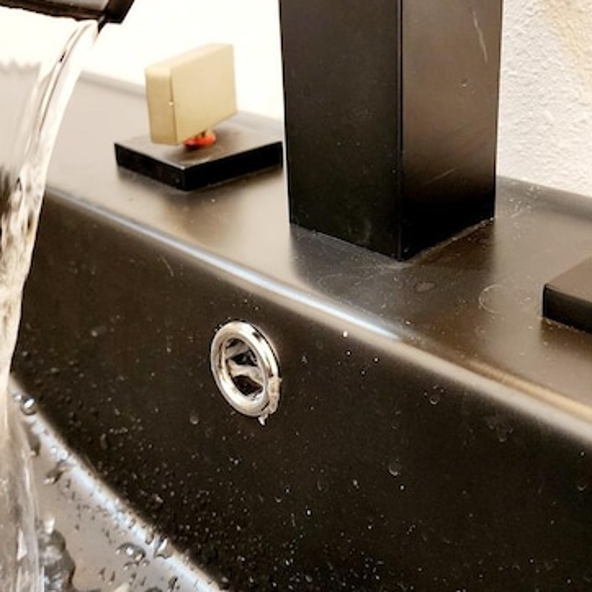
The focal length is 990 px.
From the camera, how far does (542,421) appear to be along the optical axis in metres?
0.37

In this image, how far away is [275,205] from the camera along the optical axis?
566mm

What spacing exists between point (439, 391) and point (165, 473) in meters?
0.22

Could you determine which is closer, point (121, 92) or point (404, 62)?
point (404, 62)

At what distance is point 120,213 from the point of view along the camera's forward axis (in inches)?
22.1

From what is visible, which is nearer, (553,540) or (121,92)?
(553,540)

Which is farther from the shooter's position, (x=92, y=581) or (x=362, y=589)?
(x=92, y=581)

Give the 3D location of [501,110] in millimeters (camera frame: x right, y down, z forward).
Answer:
(121, -109, 577)

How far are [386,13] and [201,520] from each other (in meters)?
0.29

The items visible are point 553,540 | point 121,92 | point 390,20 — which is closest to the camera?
point 553,540

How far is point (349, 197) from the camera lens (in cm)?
50

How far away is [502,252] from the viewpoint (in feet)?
1.62

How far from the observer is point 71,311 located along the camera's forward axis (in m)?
0.60

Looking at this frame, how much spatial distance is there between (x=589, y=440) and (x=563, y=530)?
1.5 inches

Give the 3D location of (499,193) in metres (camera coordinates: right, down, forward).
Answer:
(0.12, -0.06, 0.57)

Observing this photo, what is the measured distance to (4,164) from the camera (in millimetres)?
475

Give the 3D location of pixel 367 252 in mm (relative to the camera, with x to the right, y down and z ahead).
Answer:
(36, -22, 499)

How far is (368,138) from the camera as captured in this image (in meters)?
0.48

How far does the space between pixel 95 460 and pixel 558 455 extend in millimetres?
350

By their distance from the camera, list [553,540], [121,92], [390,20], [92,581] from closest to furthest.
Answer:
[553,540] < [390,20] < [92,581] < [121,92]

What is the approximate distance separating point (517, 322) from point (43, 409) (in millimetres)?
364

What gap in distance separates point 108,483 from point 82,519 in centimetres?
3

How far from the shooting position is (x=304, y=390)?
1.50 ft
